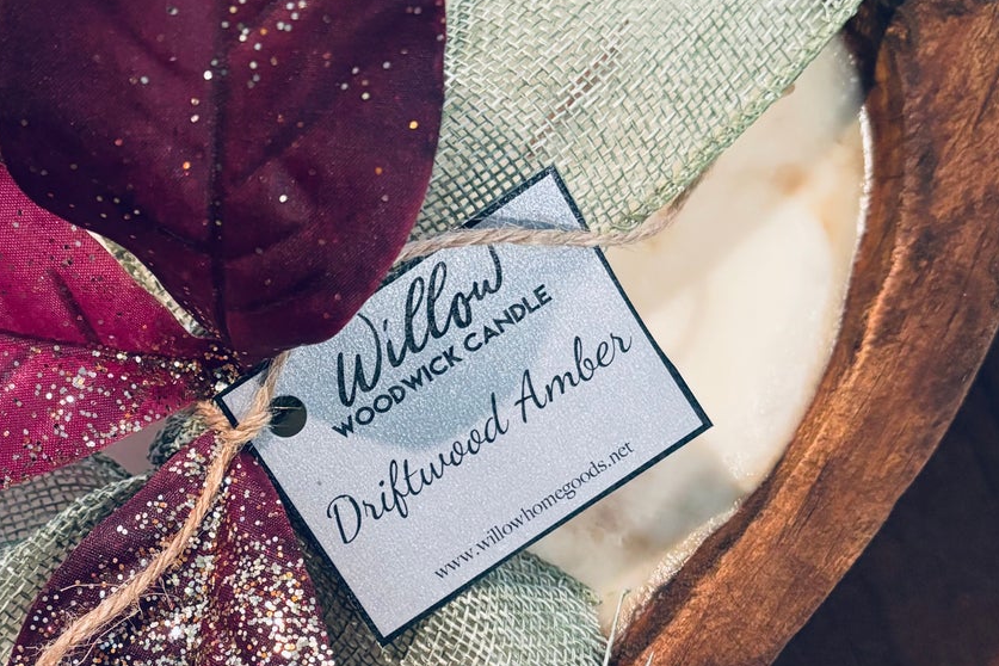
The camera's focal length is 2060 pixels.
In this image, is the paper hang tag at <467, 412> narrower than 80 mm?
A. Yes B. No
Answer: A
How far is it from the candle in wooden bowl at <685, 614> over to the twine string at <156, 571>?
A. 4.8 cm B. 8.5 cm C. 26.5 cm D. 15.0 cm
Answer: B
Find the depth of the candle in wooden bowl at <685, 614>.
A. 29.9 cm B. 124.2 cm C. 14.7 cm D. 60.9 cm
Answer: A
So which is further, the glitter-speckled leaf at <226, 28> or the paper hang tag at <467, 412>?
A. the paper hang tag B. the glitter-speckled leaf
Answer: A
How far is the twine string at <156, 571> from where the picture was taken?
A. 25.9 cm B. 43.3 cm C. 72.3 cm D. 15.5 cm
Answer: A
